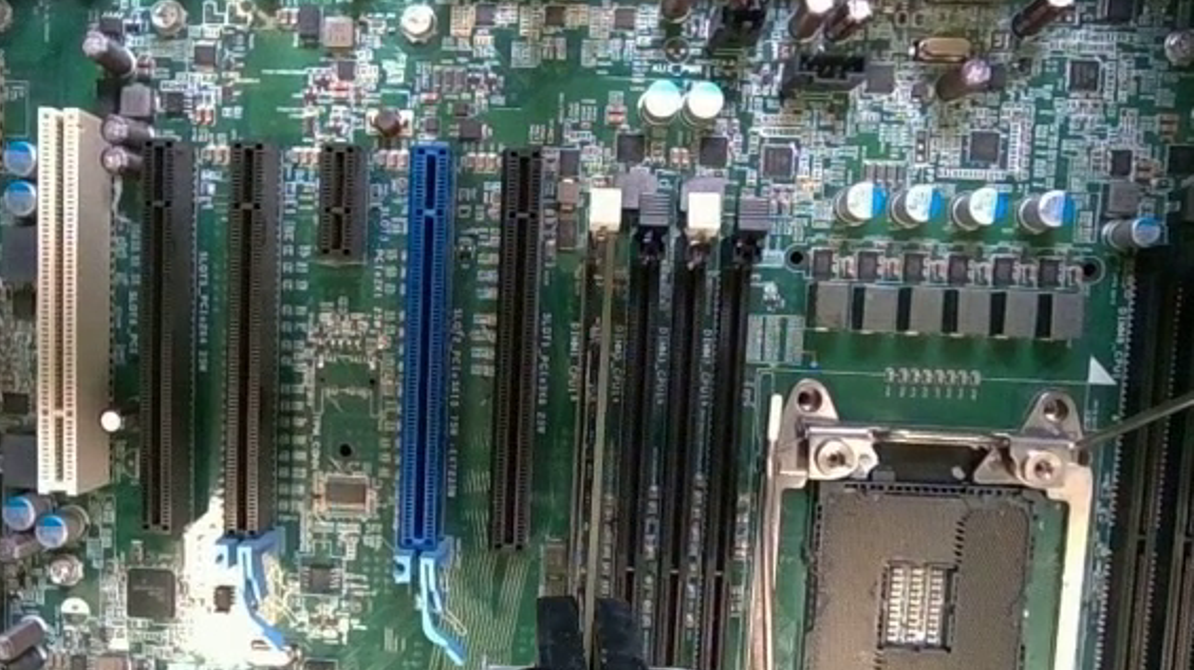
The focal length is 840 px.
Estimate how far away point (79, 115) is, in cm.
17.7
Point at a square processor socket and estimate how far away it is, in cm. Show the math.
Position in the image: (924, 599)
Opposite edges: (809, 594), (1024, 611)
Span in the image = √((1024 - 809)² + (611 - 594)²) = 216 px
True span ≈ 5.0 cm
Distance = focal length × true span / span in the image = 840 × 5.0 / 216 = 19.4 cm
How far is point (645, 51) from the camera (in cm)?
18.6
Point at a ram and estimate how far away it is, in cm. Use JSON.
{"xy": [594, 423], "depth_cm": 18.6}
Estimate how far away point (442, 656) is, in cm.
19.8
